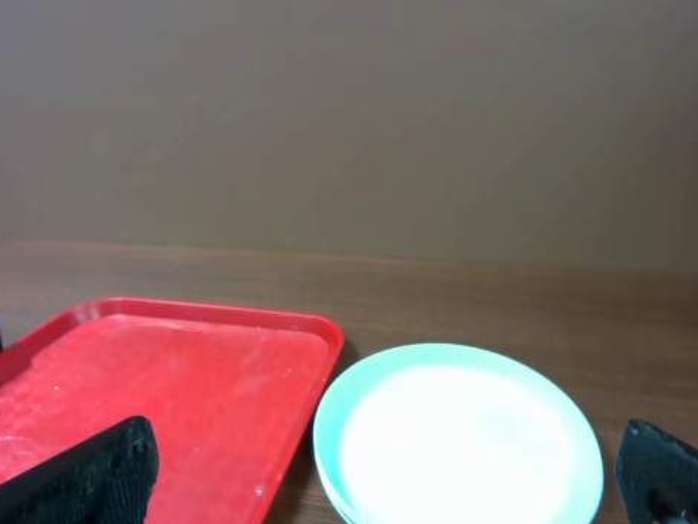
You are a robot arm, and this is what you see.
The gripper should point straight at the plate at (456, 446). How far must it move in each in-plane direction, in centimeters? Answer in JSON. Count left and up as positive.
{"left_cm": -4.6, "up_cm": -17.7}
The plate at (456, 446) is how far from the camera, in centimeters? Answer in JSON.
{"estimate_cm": 32.6}
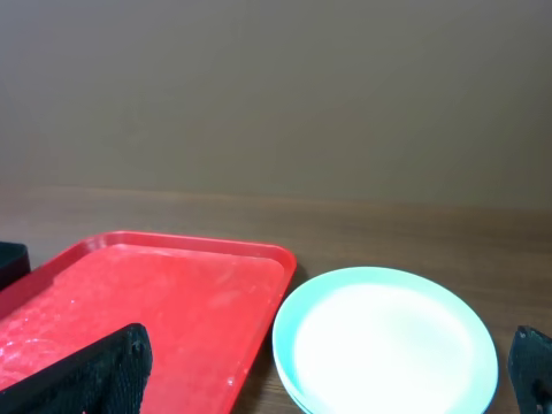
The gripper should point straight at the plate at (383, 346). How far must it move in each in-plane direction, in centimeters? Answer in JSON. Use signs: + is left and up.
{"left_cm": -4.6, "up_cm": -17.7}
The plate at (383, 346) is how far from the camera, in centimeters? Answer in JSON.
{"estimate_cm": 32.6}
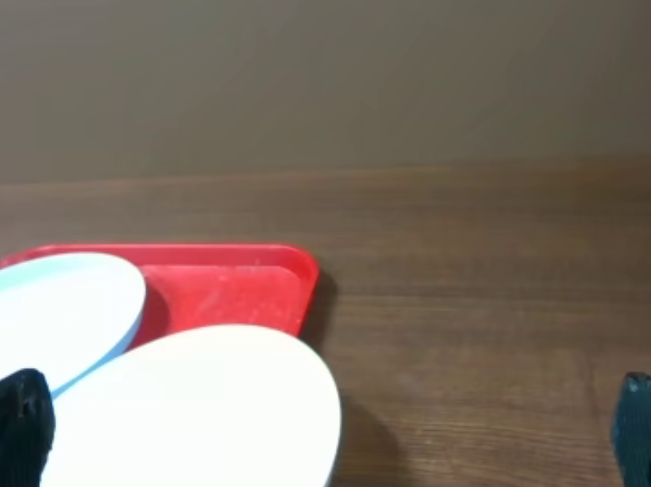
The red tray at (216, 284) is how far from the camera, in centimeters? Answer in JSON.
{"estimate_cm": 45.3}
